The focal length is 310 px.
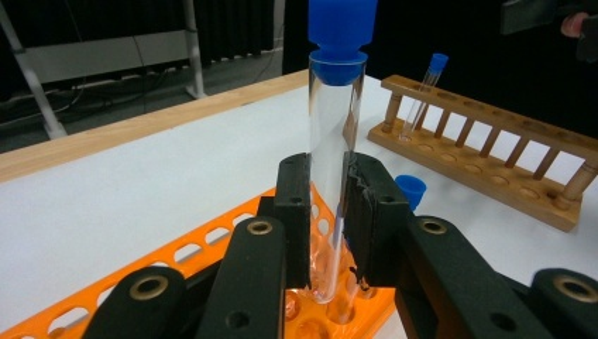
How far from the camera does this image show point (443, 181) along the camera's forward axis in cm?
36.0

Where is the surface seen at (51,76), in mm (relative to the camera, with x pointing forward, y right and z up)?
(1361, -1110, 418)

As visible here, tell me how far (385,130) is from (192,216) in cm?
26.9

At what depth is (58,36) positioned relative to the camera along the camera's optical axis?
1.469 metres

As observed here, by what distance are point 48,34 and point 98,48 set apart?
24.1 centimetres

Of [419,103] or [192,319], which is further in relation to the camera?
[419,103]

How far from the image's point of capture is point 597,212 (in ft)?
1.108

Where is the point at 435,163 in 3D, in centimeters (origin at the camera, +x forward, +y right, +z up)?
(37.2, 16.6, 0.9)

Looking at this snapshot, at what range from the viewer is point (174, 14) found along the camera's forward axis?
1.950 meters

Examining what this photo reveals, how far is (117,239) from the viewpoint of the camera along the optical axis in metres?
0.260

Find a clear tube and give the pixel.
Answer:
(332,163)

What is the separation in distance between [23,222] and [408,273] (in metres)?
0.332

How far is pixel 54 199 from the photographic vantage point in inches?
11.42

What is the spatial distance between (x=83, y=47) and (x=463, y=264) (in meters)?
1.778

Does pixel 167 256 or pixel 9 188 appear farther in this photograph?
pixel 9 188

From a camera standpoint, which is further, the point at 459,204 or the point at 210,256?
the point at 459,204

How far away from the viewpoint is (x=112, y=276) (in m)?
0.182

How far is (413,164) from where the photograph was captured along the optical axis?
0.385 metres
